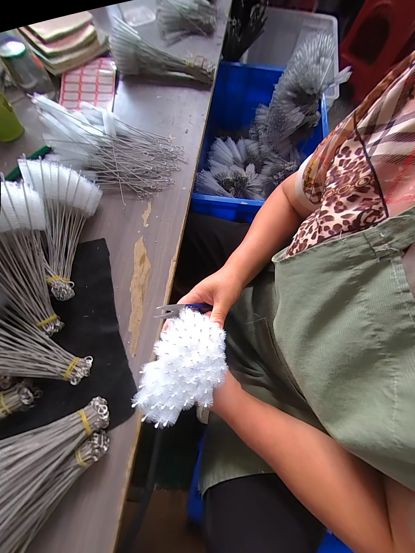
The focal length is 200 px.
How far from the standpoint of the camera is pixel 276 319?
0.27 m

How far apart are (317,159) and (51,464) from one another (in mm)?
491

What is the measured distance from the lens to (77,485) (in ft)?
0.84

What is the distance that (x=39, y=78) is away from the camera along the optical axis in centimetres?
41.6

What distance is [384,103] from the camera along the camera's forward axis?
16.8 cm

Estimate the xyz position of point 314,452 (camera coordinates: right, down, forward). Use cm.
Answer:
(13.2, 21.8, 24.5)

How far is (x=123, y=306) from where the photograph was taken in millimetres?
326

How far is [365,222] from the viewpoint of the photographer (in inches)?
6.72

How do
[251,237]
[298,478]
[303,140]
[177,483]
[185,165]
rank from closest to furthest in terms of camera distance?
[298,478] < [251,237] < [185,165] < [303,140] < [177,483]

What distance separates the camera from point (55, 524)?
0.25 metres

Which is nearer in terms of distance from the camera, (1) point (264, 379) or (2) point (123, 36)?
(1) point (264, 379)

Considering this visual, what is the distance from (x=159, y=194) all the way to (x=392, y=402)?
1.374 feet

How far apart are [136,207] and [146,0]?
555mm

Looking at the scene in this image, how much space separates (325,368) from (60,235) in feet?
1.30

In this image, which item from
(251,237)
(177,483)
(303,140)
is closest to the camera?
(251,237)

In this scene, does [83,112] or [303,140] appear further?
[303,140]

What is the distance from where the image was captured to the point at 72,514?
25.2cm

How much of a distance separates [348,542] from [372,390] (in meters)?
0.20

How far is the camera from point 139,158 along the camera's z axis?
0.39 meters

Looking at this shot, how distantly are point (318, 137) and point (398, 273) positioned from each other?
765 mm

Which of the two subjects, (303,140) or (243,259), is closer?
(243,259)

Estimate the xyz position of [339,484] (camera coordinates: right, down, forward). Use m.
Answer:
(0.150, 0.238, 0.226)

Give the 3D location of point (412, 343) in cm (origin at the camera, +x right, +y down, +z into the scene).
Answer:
(14.7, 4.8, 14.2)
